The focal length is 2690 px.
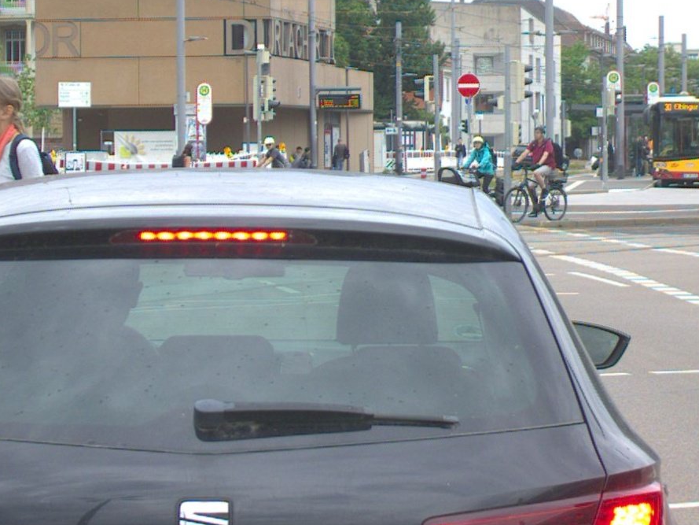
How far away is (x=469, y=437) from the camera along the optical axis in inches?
177

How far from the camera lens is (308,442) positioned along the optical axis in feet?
14.2

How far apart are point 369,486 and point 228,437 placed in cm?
24

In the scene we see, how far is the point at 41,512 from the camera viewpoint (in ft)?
13.8

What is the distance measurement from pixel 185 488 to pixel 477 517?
461 mm

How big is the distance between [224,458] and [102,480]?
199mm

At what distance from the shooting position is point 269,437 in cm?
428

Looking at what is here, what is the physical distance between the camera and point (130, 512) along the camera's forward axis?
4.21 meters

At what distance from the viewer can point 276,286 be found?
4752 millimetres

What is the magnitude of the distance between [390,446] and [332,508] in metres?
0.15

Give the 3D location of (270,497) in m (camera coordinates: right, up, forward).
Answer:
(-0.12, -0.36, 4.22)

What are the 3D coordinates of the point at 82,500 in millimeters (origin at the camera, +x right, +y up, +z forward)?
(-420, -371, 4246)

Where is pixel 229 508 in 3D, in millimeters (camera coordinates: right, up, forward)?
(-187, -382, 4220)

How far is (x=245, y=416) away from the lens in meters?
4.38

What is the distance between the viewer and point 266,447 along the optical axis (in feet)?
14.0

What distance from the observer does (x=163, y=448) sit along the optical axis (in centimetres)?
427
